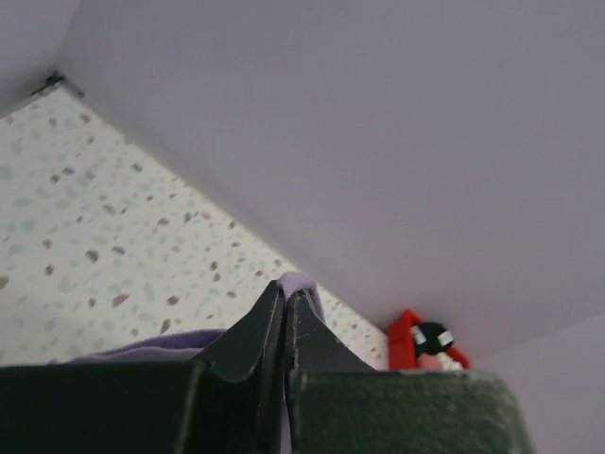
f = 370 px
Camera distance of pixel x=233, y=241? 734 mm
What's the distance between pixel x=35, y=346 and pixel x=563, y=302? 1011 mm
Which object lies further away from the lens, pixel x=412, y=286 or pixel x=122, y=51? pixel x=412, y=286
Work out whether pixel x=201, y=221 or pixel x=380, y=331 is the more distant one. pixel x=380, y=331
